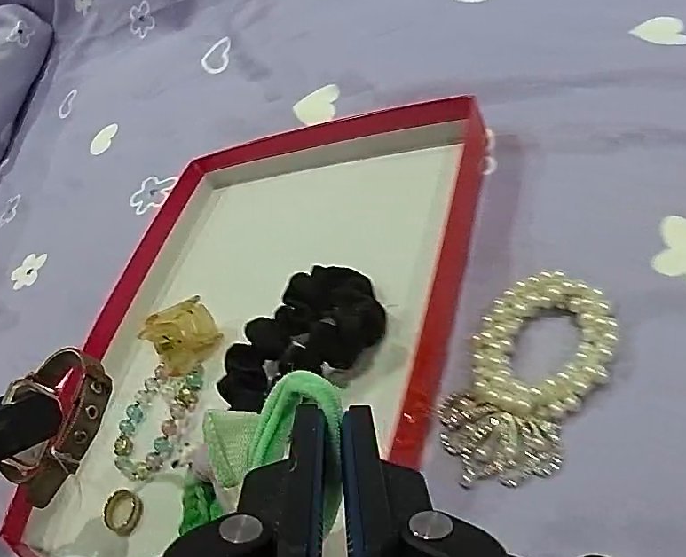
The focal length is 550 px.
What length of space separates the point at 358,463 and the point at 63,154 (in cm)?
54.9

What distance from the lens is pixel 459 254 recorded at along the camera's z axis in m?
0.234

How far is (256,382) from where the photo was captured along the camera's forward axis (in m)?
0.232

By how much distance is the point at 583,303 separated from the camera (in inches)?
7.66

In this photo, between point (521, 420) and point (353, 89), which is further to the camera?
point (353, 89)

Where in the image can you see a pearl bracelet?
(550, 338)

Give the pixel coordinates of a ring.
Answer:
(124, 507)

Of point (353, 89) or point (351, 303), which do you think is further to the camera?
point (353, 89)

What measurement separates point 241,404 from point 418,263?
103 millimetres

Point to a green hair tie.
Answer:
[273, 411]

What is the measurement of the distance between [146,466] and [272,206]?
17.2cm

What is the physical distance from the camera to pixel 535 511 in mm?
164

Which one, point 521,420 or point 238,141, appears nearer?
point 521,420

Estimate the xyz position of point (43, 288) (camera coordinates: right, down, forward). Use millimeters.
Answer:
(-243, 8, 398)

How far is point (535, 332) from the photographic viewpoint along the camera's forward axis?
20.7 cm

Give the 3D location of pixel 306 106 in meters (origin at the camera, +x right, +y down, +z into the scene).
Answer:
(-0.026, -0.127, 0.390)

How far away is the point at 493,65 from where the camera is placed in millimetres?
305

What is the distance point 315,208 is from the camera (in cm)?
31.7

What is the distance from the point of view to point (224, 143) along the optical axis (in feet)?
1.328

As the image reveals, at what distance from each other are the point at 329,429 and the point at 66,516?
0.223 meters
